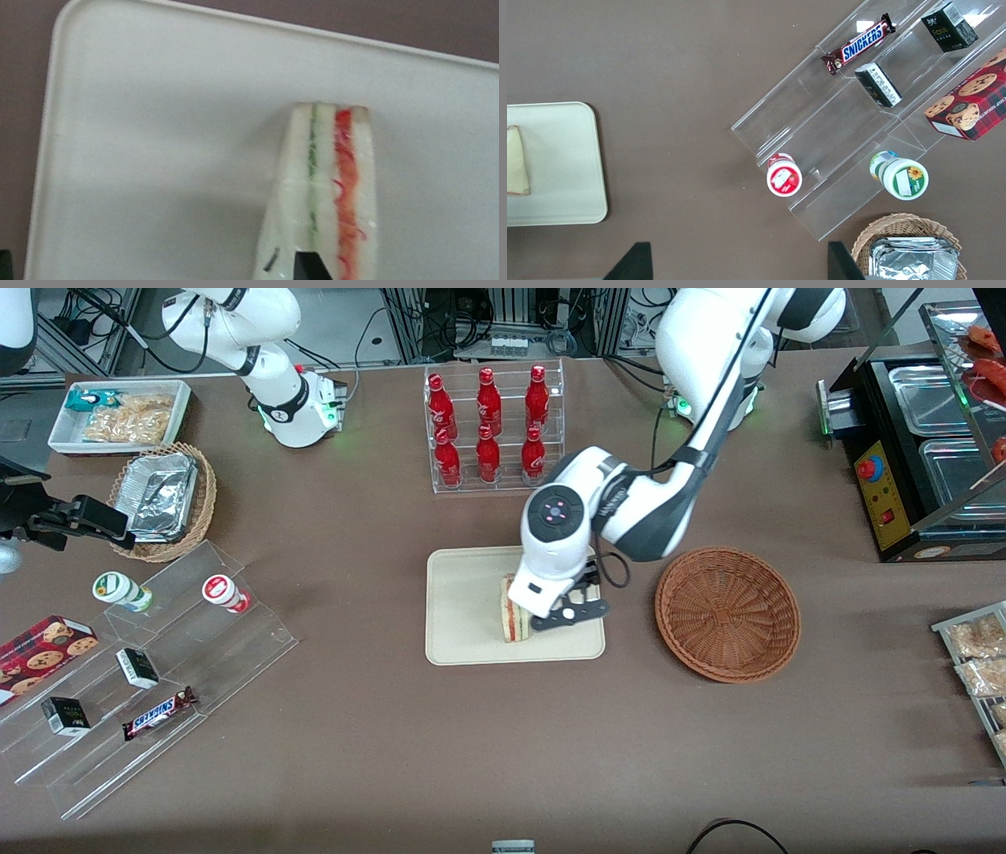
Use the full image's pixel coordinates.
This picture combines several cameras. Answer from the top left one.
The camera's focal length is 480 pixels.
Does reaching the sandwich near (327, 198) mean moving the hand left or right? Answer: Right.
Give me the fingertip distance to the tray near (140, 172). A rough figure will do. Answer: Approx. 168mm.
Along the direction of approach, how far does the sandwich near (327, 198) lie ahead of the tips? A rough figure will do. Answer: Approx. 103mm.
